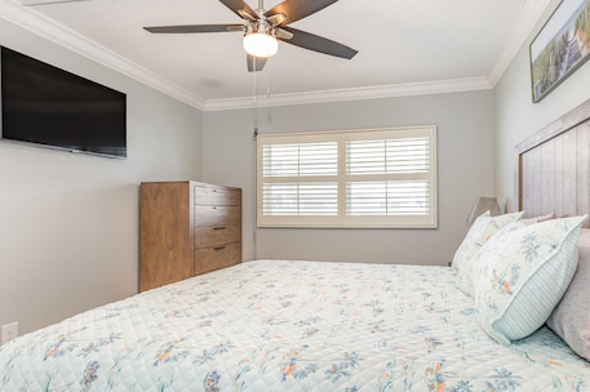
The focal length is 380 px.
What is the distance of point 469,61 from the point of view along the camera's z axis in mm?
3190

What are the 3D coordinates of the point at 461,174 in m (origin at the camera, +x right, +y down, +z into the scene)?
(1.70, -0.21, 3.72)

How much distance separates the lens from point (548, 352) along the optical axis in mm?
997

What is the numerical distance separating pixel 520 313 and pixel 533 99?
1.79 m

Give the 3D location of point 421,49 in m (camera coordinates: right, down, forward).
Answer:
(1.02, -1.17, 2.98)

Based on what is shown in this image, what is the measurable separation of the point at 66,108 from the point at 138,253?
4.58 ft

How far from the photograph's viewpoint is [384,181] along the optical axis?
3.98 meters

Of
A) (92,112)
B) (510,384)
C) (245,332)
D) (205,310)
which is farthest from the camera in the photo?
(92,112)

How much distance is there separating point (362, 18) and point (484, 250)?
1.72 metres

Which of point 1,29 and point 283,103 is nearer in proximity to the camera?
point 1,29

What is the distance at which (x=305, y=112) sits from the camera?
14.1 feet

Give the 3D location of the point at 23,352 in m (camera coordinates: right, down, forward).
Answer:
(-0.84, 0.49, 1.25)

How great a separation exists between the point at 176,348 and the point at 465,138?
135 inches

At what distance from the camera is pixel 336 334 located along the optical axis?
126 cm

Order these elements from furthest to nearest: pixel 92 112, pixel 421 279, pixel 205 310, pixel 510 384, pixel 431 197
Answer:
pixel 431 197, pixel 92 112, pixel 421 279, pixel 205 310, pixel 510 384

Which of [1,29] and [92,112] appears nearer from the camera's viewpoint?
[1,29]

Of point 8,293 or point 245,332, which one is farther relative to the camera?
point 8,293

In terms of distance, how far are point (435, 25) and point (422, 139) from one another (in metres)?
1.43

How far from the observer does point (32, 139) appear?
2625mm

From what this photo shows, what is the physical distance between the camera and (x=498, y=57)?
3.04 m

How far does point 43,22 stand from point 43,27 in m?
0.04

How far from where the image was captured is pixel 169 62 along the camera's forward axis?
3.47 m

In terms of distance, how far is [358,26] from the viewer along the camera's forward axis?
263 cm
